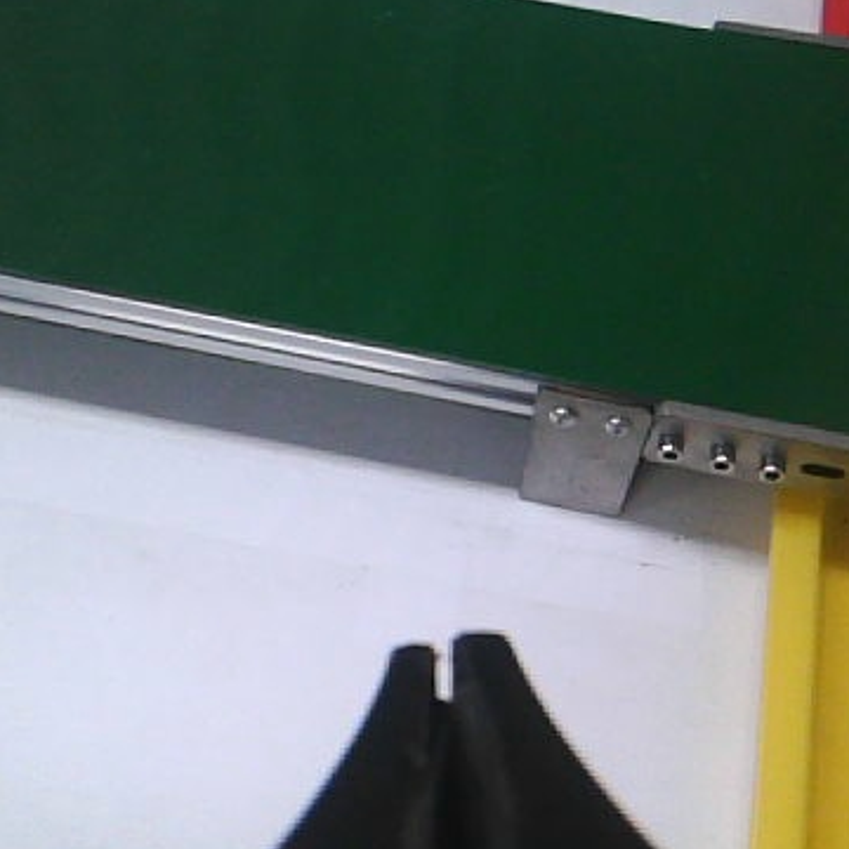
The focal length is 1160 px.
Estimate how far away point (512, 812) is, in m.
0.081
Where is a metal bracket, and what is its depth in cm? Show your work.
Position in the image: (586, 439)
Edges: (531, 441), (638, 464)
Apparent size = √((638 − 531)² + (464 − 441)²) = 109 px
Real size ≈ 3.2 cm
Distance from the camera = focal length × real size ÷ apparent size = 1160 × 3.2 ÷ 109 = 34.1 cm
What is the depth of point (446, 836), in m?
0.088
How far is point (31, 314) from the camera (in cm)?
34.7
